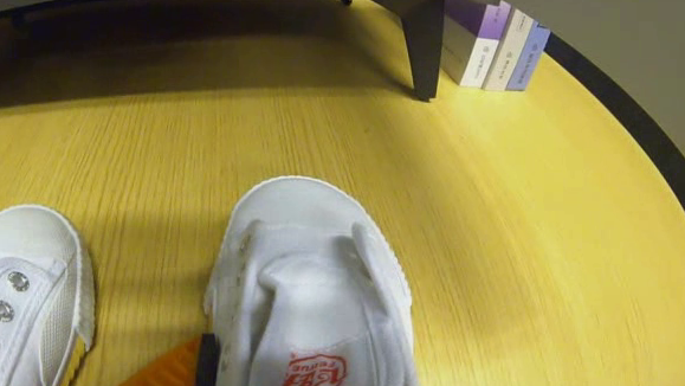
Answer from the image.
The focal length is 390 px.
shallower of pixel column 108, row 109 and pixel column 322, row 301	pixel column 322, row 301
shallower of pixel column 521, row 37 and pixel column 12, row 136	pixel column 12, row 136
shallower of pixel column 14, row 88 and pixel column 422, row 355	pixel column 422, row 355
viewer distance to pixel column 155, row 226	18.8 cm
